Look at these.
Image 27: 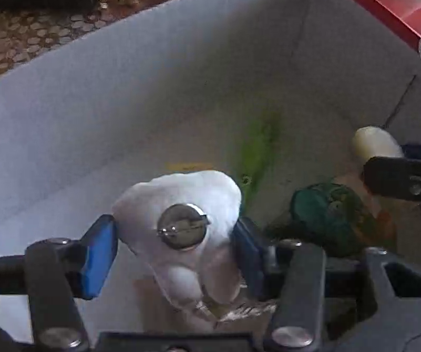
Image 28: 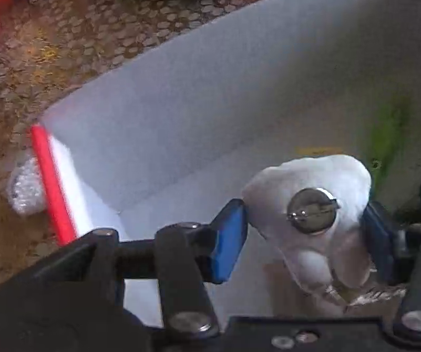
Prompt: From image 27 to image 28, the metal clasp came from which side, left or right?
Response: left

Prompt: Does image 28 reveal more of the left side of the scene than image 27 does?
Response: yes

